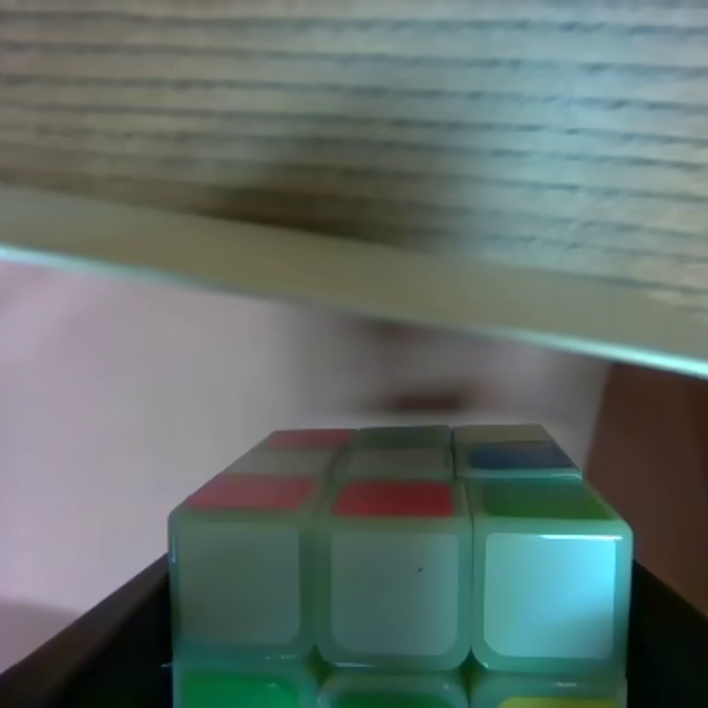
- Give me the width of the cube at (x=396, y=524), please. (in inches) Digits only.
= 0.7
- Guess how far the cube at (x=396, y=524) is from the lens. (in inches) Digits only.
= 3.0
